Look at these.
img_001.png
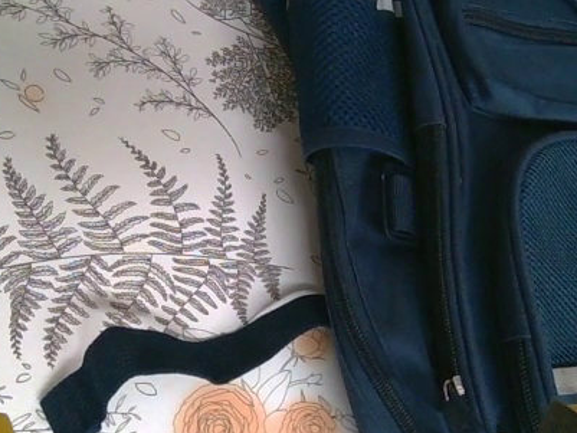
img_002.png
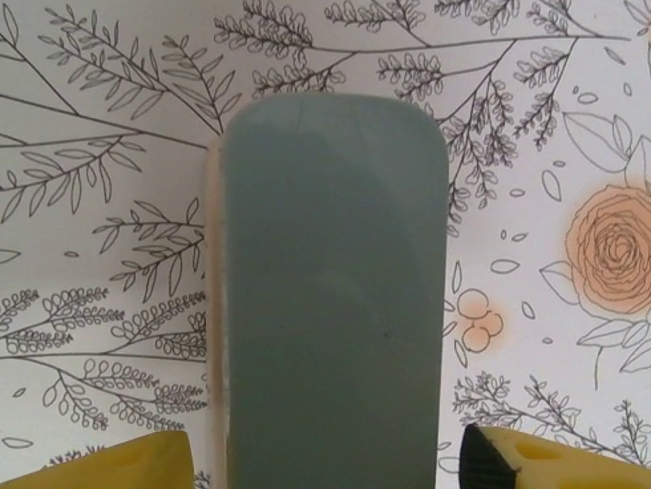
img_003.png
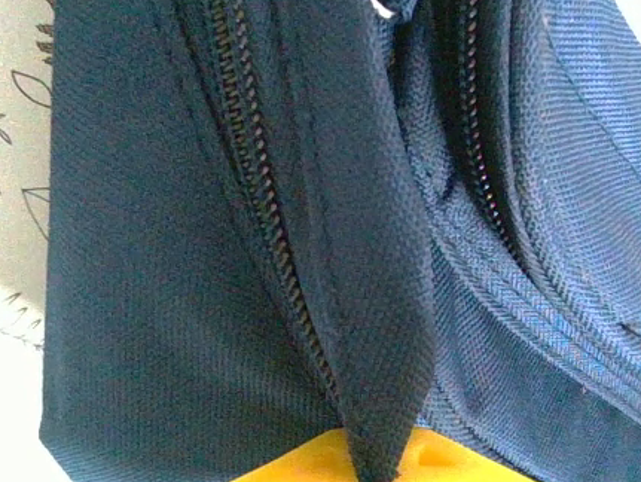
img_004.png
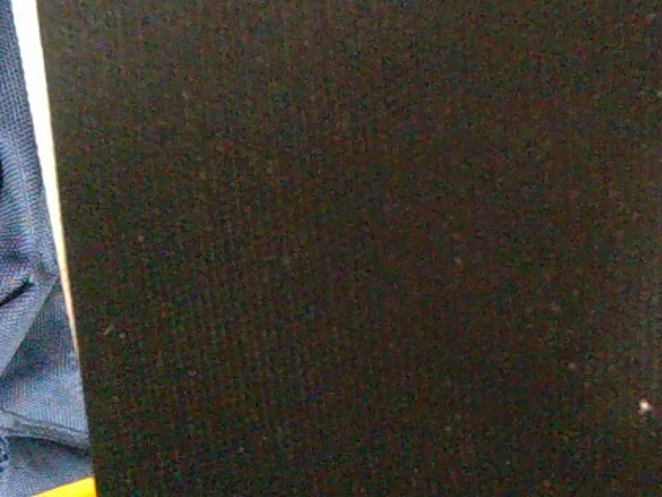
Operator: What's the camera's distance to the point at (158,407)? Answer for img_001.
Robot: The depth at the point at (158,407) is 0.223 metres.
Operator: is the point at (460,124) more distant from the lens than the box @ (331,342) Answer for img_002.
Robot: Yep.
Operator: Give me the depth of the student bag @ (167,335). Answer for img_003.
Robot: The range from the camera to the student bag @ (167,335) is 0.115 metres.
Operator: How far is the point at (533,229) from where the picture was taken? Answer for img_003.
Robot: From where the picture was taken, the point at (533,229) is about 0.112 metres away.
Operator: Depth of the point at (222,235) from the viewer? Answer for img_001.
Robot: Relative to the camera, the point at (222,235) sits at a depth of 0.251 metres.
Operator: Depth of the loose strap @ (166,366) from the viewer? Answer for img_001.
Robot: The loose strap @ (166,366) has a depth from the camera of 0.199 metres.
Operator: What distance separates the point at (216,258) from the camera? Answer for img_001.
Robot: The point at (216,258) is at a depth of 0.248 metres.
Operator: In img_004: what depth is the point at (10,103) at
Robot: The depth of the point at (10,103) is 0.204 metres.
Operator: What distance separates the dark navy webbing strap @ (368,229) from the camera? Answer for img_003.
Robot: The camera sees the dark navy webbing strap @ (368,229) at a depth of 0.081 metres.
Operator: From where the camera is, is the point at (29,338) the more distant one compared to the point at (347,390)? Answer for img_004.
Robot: Yep.
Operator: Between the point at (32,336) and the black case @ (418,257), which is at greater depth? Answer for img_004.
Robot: Of the point at (32,336) and the black case @ (418,257), the one farther from the camera is the point at (32,336).
